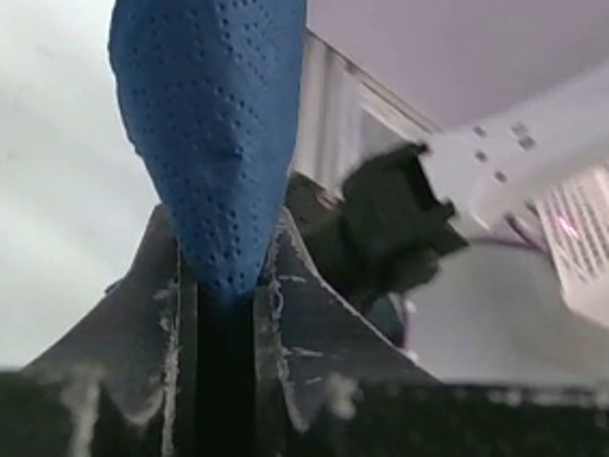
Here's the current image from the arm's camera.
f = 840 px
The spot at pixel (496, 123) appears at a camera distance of 55 cm.
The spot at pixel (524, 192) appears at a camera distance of 55 cm.
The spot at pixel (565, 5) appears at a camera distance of 83 cm.
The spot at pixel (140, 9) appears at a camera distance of 10 cm.
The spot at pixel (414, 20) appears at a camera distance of 85 cm.
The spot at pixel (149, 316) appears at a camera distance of 9 cm.
